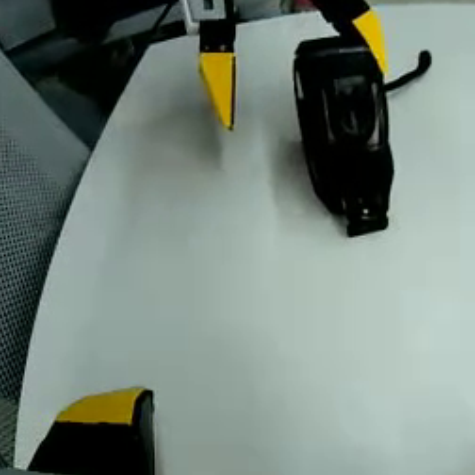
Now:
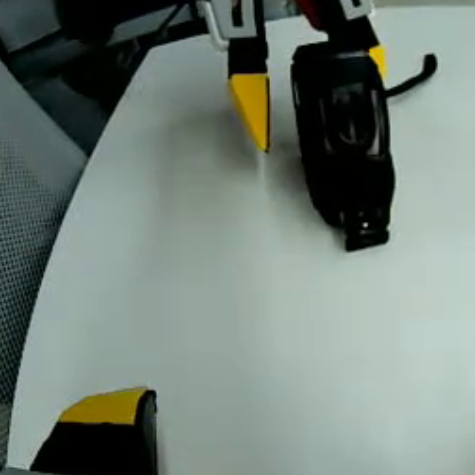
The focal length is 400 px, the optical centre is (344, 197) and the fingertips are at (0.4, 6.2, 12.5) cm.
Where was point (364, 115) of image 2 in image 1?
[365, 107]
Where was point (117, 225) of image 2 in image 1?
[120, 219]
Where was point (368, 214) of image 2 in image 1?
[368, 201]
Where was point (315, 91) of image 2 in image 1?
[317, 83]
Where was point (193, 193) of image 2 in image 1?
[194, 184]
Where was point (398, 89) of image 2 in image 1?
[395, 83]
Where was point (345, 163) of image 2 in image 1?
[346, 151]
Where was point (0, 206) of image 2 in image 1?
[5, 198]
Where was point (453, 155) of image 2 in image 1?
[448, 148]
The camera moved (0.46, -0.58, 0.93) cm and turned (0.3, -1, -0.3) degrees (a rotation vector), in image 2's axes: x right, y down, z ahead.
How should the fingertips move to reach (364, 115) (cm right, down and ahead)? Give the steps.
Match in image 1: (365, 107)
Lens distortion: small
With the camera's turn undone = (365, 107) rotated by (-0.3, 1, 0.3) degrees = (372, 109)
Parallax in x = 372 - 364 = 8 px, too small to triangulate
Depth ≈ 19.1 cm
Right of the camera = (x - centre x) × depth / focal length = (364 - 344) × 19.1 / 400 = 1.0 cm
Down from the camera = (y - centre y) × depth / focal length = (115 - 197) × 19.1 / 400 = -3.9 cm
Offset = (right, down, depth) - fingertips = (1.0, -3.9, 19.1) - (0.4, 6.2, 12.5) = (0.6, -10.1, 6.6) cm
Between the fingers? no
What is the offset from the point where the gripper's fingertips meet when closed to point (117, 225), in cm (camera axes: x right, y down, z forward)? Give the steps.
Match in image 1: (120, 219)
Lens distortion: too large to triangulate
Depth ≈ 23.4 cm
Right of the camera ≈ -15.0 cm
Down from the camera ≈ 1.8 cm
Offset = (right, down, depth) - fingertips = (-15.0, 1.8, 23.4) - (0.4, 6.2, 12.5) = (-15.4, -4.4, 10.9) cm
Between the fingers? no
